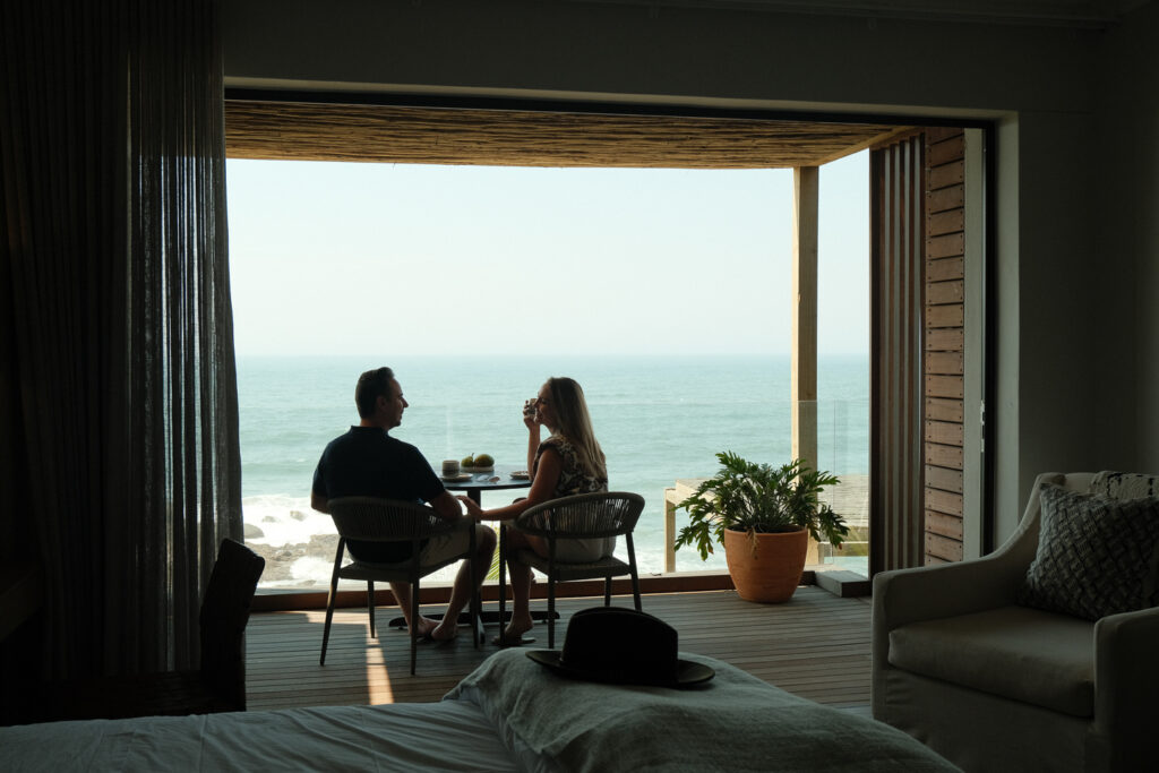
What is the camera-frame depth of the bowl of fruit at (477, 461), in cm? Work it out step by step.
Edge pixels: (460, 463), (494, 463)
Actual size parallel to the image plane ~ 17.7 cm
Size in the image = 494 - 460 = 34 px
Focal length ~ 990 px
Depth = focal length * actual size / size in the image = 990 * 17.7 / 34 = 515.4 cm
